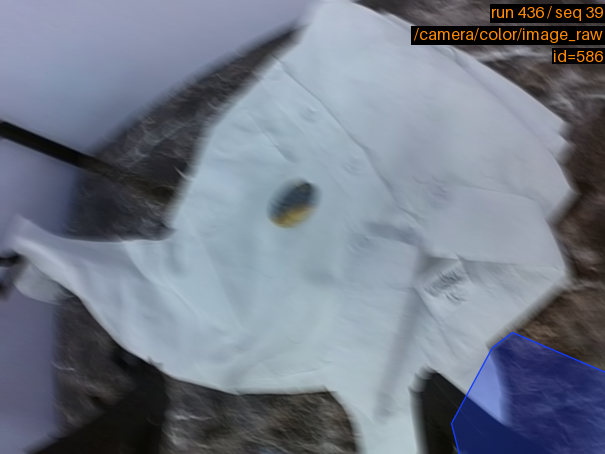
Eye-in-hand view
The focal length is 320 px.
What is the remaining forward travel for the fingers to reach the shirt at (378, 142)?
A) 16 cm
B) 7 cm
A
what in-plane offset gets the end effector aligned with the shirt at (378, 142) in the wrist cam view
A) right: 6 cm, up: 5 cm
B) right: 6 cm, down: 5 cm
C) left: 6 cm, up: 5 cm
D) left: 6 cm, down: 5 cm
A
